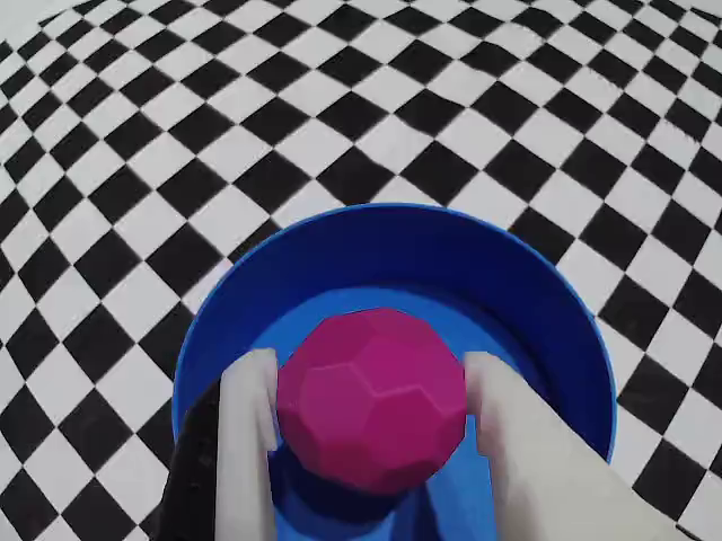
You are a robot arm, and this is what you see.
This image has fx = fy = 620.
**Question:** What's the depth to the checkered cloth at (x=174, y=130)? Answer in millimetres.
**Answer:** 211 millimetres, roughly.

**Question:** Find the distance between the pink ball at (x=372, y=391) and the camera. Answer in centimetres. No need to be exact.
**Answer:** Looks like 10 centimetres.

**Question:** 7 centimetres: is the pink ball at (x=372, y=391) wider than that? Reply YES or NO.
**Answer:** NO

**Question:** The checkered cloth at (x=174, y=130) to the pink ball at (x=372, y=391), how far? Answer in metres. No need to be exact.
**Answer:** Just about 0.15 metres.

